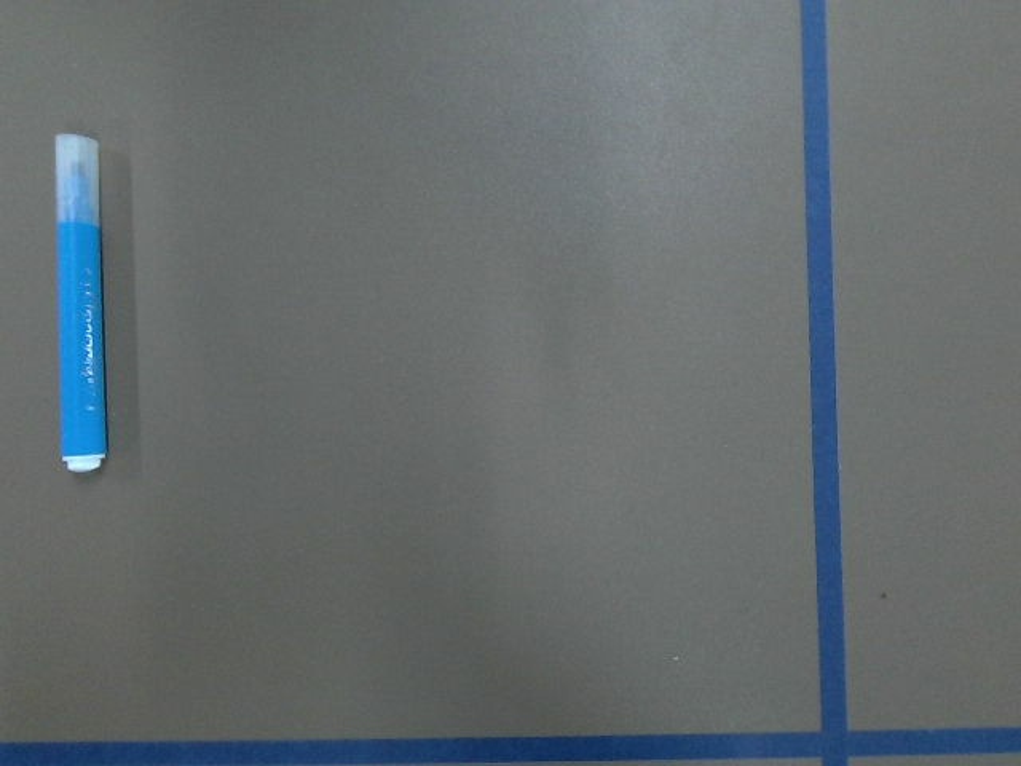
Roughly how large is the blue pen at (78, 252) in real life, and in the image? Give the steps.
True span: about 13.4 cm
Edge pixels: (75, 136), (85, 470)
Apparent span = sqrt((85 - 75)^2 + (470 - 136)^2) = 334 px
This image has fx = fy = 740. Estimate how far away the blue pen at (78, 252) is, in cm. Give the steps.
Depth = focal length * true span / apparent span = 740 * 13.4 / 334 = 29.7 cm
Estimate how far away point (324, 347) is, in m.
0.299
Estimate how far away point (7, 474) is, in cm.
30.0
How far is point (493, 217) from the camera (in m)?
0.300
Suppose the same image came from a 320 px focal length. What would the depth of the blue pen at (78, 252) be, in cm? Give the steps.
Depth = focal length * true span / apparent span = 320 * 13.4 / 334 = 12.8 cm
